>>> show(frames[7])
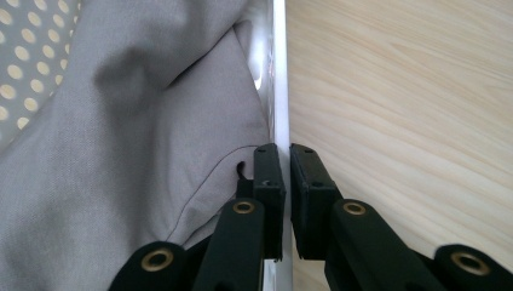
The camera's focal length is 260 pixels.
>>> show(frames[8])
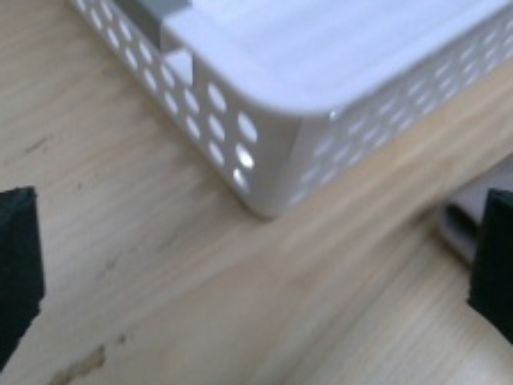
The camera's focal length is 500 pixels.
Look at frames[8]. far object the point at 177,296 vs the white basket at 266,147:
point at 177,296
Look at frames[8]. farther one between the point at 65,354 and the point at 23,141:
point at 23,141
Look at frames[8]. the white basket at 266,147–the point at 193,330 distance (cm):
6.6
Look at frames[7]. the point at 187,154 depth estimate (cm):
18.6
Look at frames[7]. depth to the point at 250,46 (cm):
21.5
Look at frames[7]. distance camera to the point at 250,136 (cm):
18.5
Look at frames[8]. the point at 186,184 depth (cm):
18.7
